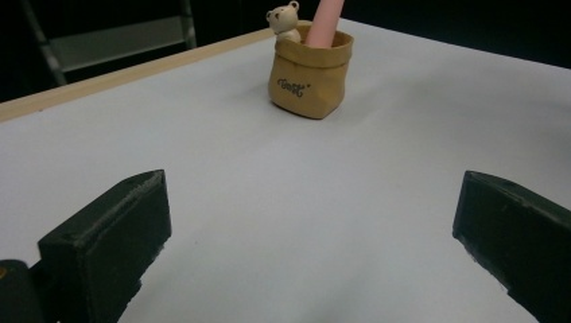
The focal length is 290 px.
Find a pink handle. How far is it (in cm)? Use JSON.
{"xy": [326, 19], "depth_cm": 28.4}
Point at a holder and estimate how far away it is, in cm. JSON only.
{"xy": [306, 84], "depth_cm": 29.0}
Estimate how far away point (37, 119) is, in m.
0.29
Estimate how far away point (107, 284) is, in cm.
6.1
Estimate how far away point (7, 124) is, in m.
0.28
